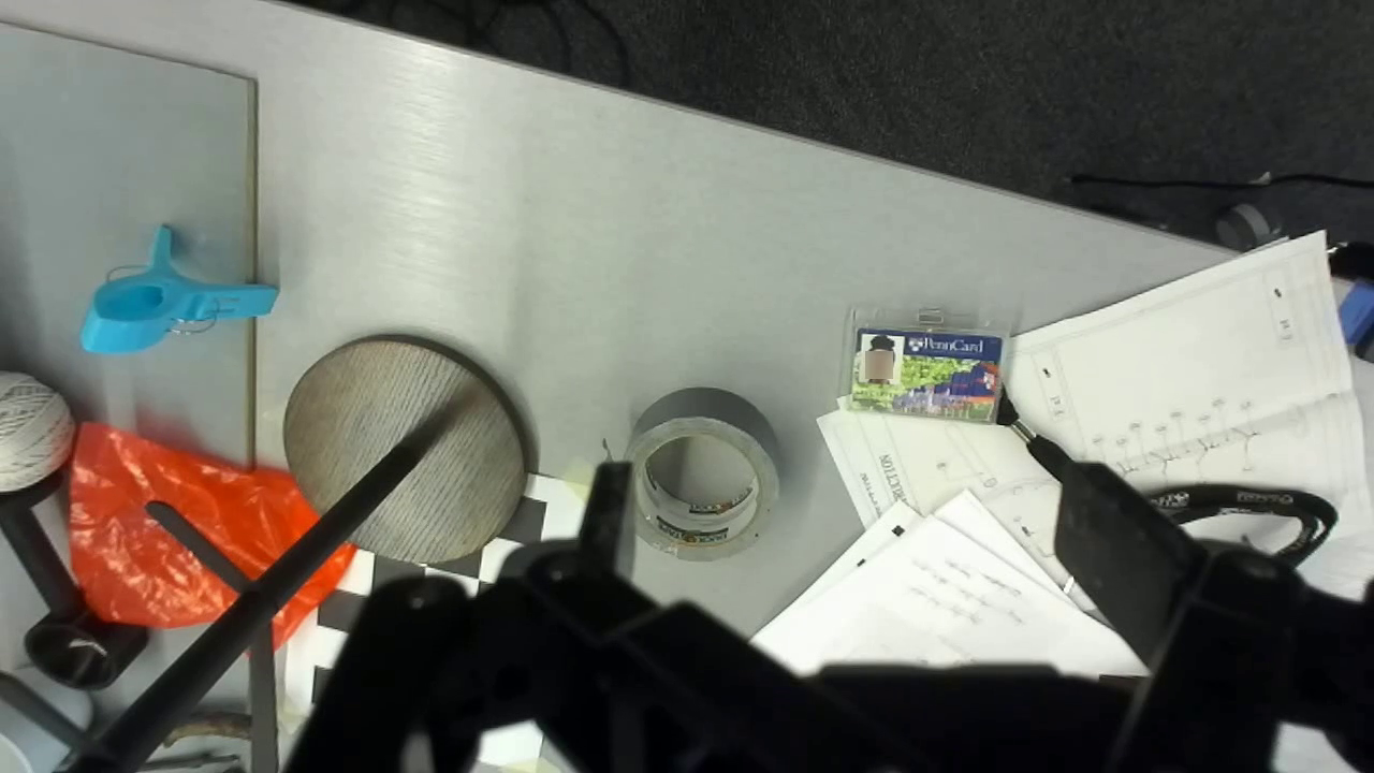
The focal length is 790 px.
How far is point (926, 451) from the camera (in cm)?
52.4
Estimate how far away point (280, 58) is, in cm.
47.0
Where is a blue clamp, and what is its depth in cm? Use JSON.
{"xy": [150, 302], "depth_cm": 45.6}
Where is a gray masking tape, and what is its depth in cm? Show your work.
Position in the image: (693, 529)
Endpoints: (694, 387), (714, 559)
Size in pixels = sqrt((714 - 694)^2 + (559 - 387)^2) = 173 px
True size: about 11.3 cm
Depth = focal length * true size / size in pixels = 790 * 11.3 / 173 = 51.6 cm
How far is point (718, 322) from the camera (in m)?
0.507
